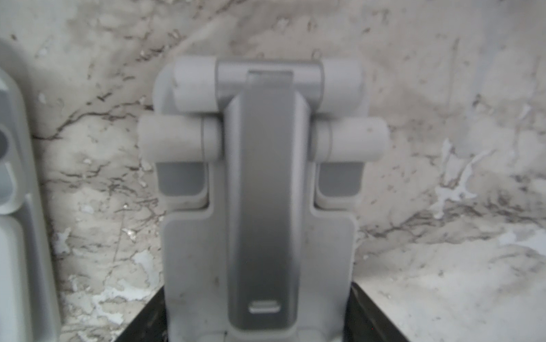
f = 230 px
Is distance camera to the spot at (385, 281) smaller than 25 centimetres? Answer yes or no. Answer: yes
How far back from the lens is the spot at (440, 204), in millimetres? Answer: 101
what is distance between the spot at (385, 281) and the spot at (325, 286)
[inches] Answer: 1.8
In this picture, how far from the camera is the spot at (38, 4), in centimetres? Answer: 6.0
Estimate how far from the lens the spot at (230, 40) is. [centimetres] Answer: 7.0
